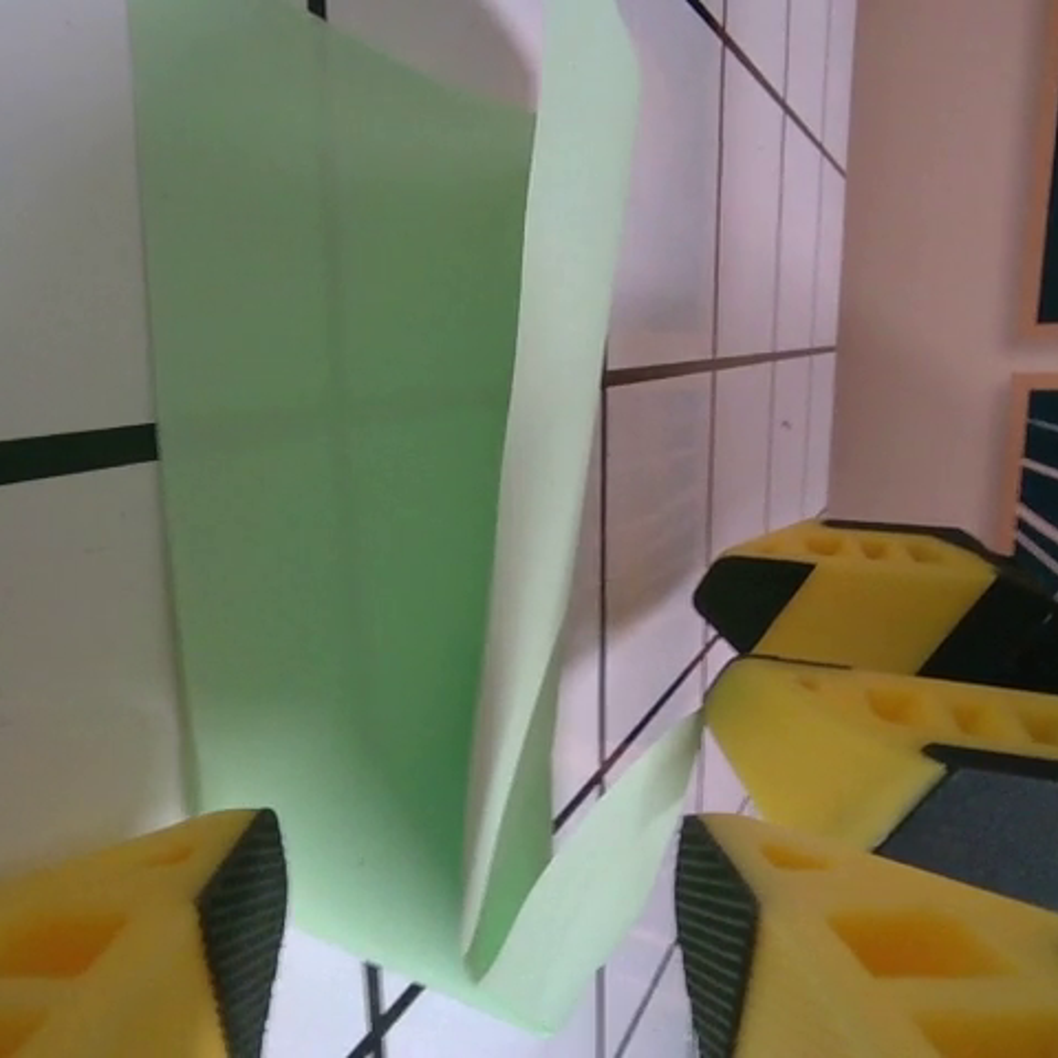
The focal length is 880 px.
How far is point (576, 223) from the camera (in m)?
0.182
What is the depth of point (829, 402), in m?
0.532
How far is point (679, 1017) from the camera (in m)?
0.322
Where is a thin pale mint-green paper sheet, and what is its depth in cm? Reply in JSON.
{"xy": [380, 276], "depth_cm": 12.5}
